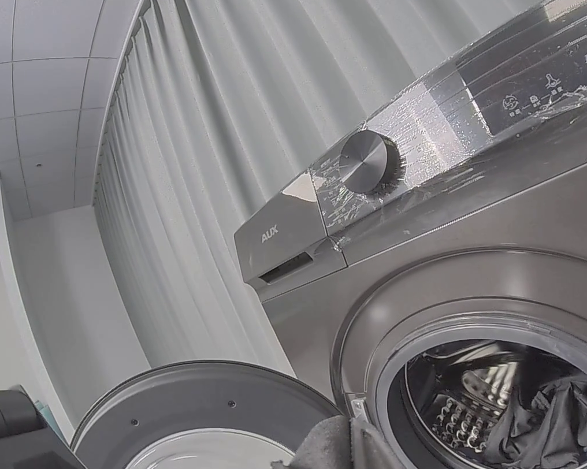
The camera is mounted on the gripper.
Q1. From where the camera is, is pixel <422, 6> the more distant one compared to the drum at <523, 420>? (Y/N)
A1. Y

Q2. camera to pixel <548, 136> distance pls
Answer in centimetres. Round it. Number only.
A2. 16

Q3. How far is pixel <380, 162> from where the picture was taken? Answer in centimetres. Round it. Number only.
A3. 25

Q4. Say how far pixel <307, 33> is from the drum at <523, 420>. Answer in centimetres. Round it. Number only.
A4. 118

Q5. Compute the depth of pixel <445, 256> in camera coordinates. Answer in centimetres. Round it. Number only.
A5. 24

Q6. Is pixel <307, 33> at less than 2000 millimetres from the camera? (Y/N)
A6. Y

